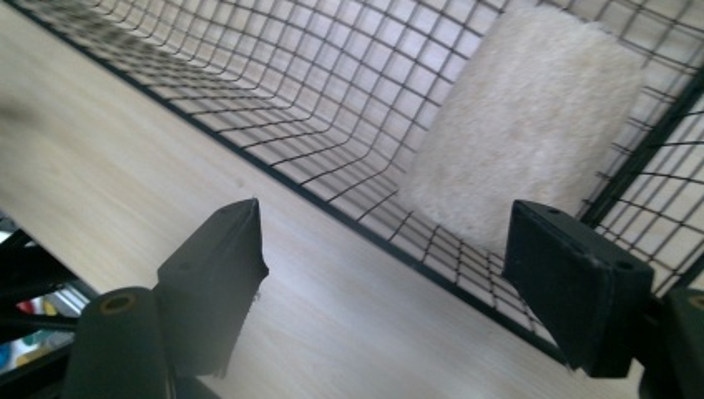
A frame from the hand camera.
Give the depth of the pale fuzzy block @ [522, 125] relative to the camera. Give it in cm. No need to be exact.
12
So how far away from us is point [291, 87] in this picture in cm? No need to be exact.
21
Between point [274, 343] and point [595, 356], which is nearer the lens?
point [595, 356]
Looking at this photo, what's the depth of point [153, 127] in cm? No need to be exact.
25
